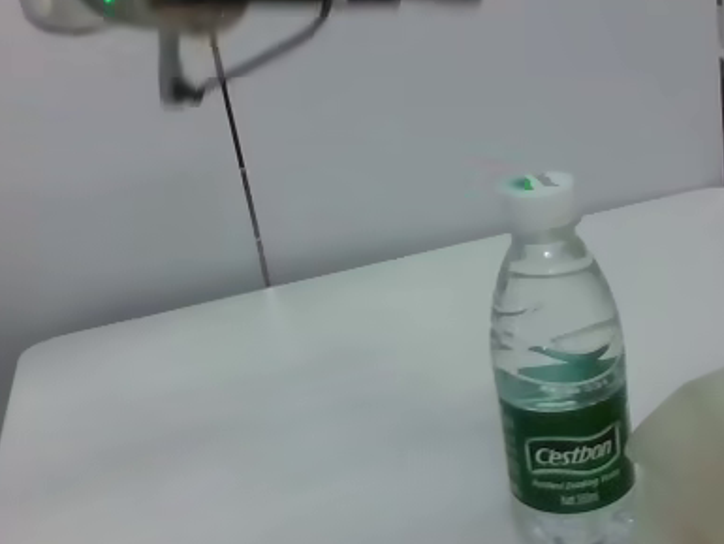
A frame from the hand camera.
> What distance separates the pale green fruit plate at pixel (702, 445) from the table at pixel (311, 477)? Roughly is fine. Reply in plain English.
The distance separating the pale green fruit plate at pixel (702, 445) and the table at pixel (311, 477) is roughly 22 cm.
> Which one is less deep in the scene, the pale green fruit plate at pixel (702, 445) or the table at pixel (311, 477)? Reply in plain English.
Between the pale green fruit plate at pixel (702, 445) and the table at pixel (311, 477), the one more in the foreground is the pale green fruit plate.
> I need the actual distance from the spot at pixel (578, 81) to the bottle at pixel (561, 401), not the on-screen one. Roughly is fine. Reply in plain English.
The distance of the spot at pixel (578, 81) from the bottle at pixel (561, 401) is about 49 cm.
